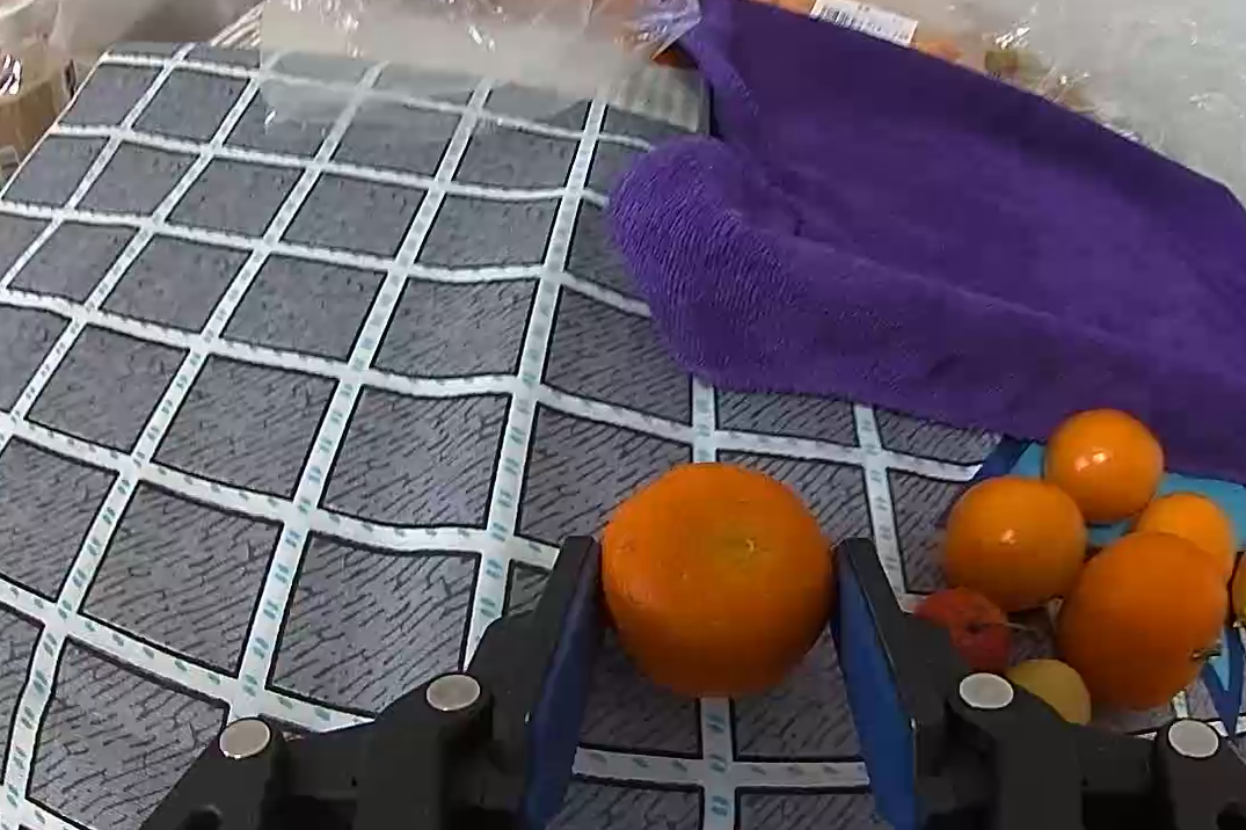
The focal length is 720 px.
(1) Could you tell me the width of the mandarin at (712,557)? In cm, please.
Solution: My estimate is 3.6 cm.
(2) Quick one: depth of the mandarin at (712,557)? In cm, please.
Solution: 10.5 cm.
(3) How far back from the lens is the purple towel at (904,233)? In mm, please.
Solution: I'd say 242 mm.
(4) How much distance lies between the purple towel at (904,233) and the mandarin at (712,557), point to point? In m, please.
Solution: 0.171 m or so.
